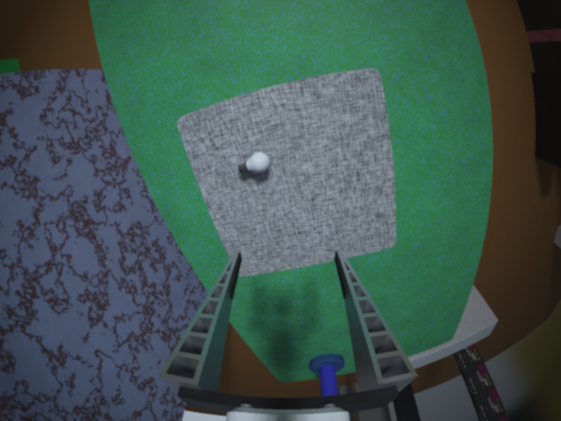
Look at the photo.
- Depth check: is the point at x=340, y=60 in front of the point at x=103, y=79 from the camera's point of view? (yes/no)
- yes
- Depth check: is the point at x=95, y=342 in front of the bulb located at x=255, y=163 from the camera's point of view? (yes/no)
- no
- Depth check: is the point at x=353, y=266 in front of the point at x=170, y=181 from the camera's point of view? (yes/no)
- no
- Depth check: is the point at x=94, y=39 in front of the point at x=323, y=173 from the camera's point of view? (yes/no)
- no
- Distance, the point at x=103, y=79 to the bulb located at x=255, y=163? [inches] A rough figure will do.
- Around 31 in.
